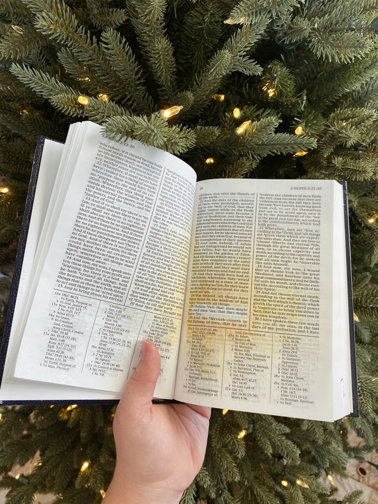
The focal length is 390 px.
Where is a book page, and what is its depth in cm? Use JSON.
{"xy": [113, 269], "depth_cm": 27.8}
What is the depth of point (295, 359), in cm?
27.7
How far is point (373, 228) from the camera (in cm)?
32.1
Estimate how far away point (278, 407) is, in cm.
27.0
